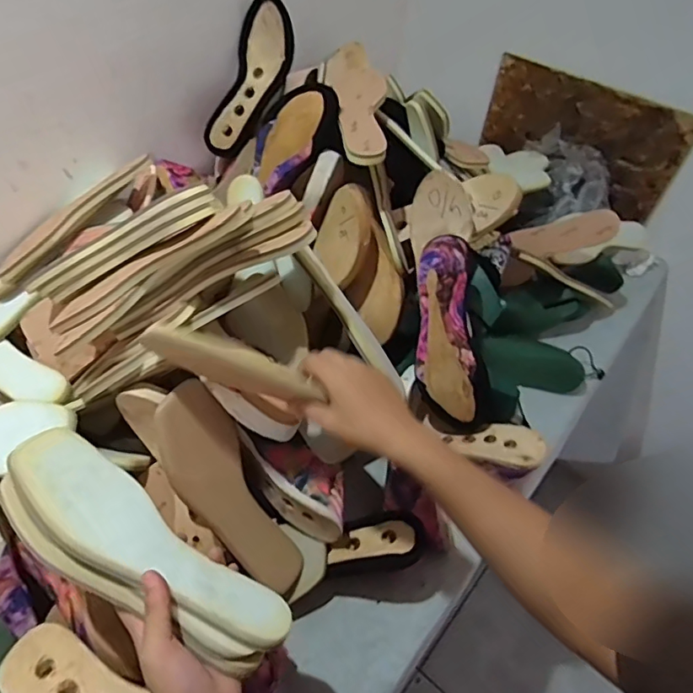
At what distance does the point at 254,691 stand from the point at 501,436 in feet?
1.27

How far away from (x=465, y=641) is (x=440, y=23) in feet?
4.28

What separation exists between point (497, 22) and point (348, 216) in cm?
60.3

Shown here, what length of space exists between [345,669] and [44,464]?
367 millimetres

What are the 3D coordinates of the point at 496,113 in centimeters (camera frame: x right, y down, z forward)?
(30.2, -46.8, 104.7)

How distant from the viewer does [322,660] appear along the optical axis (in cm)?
54.8

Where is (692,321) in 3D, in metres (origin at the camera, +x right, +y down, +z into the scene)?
(0.694, -0.050, 1.047)

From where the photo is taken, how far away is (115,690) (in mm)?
449

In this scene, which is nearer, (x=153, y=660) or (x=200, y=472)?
(x=153, y=660)

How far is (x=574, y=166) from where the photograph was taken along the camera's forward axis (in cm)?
92.9

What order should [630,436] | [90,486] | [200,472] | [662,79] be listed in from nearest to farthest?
[90,486] → [200,472] → [662,79] → [630,436]

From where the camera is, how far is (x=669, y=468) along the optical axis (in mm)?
1309

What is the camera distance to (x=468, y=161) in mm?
912

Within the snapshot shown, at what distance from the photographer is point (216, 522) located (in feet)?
1.72

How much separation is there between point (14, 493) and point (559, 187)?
923mm

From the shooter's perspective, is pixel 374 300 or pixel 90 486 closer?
pixel 90 486

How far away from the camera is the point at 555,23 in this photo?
867mm

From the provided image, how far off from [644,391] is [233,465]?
1.06 m

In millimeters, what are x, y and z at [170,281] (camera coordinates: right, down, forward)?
(-178, -66, 528)

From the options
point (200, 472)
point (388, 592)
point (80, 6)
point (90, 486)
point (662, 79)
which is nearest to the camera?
point (90, 486)

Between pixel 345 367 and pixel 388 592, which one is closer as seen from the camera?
pixel 345 367

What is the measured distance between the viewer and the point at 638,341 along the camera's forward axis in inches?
45.90

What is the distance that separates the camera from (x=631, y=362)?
47.29 inches
